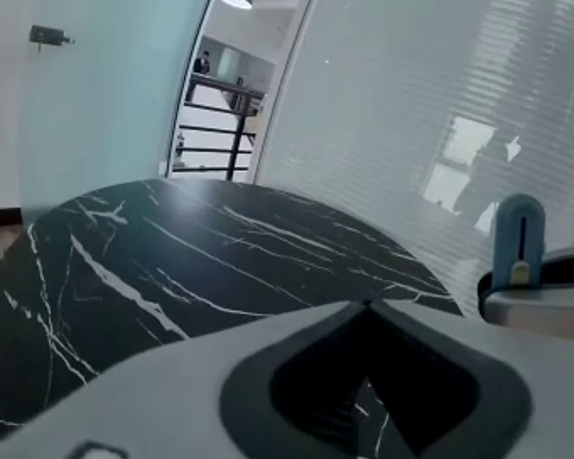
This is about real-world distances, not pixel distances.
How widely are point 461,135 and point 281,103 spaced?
2.203ft

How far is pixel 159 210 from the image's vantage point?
0.548 metres

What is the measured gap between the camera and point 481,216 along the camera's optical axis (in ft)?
1.753

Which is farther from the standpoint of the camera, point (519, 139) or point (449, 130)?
point (449, 130)

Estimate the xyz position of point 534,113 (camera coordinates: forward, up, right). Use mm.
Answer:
(382, 266, 587)

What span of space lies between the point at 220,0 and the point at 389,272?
4.550 meters

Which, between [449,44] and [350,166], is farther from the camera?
[350,166]

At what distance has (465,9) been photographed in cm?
41.7

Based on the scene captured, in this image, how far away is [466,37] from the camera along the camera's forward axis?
44.1cm

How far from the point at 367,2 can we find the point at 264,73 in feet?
11.905

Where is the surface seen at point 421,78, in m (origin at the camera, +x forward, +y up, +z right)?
(0.559, 0.422, 0.358)

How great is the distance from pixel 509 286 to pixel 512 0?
2.614 ft

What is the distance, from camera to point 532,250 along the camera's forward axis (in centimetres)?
10.3

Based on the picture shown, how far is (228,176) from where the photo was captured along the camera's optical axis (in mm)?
2521

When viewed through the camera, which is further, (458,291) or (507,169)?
(458,291)

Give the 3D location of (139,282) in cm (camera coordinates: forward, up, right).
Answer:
(36.9, -7.9, -21.2)

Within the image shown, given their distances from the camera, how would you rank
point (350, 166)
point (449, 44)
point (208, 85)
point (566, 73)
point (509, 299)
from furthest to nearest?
point (208, 85) → point (350, 166) → point (449, 44) → point (566, 73) → point (509, 299)

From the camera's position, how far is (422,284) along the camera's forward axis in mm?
511

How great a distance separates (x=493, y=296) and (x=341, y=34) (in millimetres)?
909

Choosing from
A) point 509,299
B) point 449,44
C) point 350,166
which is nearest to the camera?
point 509,299

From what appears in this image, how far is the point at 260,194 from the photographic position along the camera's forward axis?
75.3 centimetres

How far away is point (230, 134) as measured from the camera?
2.399 meters

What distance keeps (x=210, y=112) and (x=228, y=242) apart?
80.38 inches
